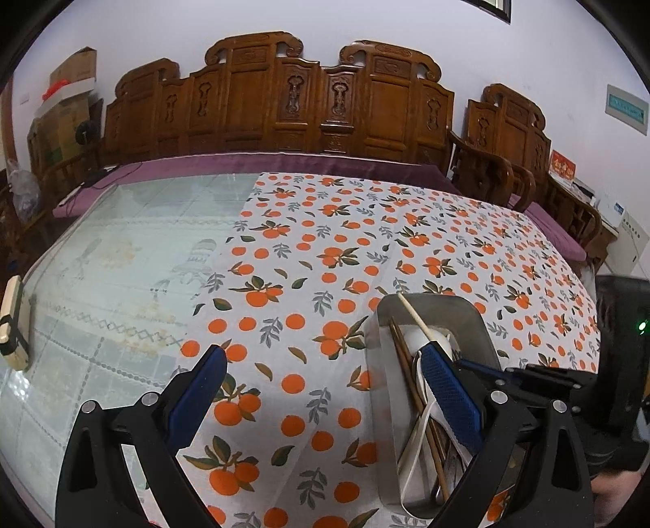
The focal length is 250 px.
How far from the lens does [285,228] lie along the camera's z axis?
40.6 centimetres

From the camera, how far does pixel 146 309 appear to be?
10.47 inches

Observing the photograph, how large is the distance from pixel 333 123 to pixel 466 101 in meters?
0.776

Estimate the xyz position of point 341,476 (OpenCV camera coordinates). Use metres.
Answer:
(0.014, 0.167, 0.158)

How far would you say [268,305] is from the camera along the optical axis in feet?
0.939

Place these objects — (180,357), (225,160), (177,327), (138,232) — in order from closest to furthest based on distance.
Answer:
(180,357) < (177,327) < (138,232) < (225,160)

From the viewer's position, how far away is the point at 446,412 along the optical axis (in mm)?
83

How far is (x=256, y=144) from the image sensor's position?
108.9 cm

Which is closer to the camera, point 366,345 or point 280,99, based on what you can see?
point 366,345

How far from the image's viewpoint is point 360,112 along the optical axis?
101.4 centimetres

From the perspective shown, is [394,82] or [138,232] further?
[394,82]

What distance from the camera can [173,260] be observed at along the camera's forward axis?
33.5cm

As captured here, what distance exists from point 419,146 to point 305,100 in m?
0.612

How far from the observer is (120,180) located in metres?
0.869

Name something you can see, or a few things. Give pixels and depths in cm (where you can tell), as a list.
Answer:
- pale bamboo chopstick [414,317]
- rectangular stainless-steel tray [471,317]: 24.0 cm
- desk [122,293]: 27.9 cm
- white spoon [419,427]: 18.6 cm
- carved wooden bench [284,98]: 97.9 cm

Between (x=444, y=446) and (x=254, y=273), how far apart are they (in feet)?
0.983

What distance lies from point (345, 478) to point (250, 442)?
3.39 inches

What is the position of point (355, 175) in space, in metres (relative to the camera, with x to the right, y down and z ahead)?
(0.120, -0.391, 0.907)
